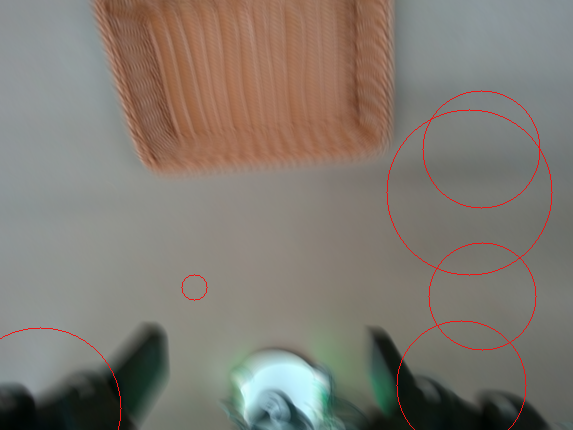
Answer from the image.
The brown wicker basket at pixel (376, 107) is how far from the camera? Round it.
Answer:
46cm
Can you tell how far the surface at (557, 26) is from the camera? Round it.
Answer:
46cm
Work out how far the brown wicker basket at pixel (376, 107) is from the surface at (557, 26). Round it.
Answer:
26cm
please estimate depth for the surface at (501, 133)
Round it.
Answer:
51cm
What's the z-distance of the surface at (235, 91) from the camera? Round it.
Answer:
49cm
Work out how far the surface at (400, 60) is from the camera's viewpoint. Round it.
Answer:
48cm
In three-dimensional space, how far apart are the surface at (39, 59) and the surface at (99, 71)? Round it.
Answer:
8cm
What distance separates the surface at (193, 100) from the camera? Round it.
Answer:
50cm
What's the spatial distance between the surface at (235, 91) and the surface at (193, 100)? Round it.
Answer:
6cm
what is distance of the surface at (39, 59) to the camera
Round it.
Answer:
48cm
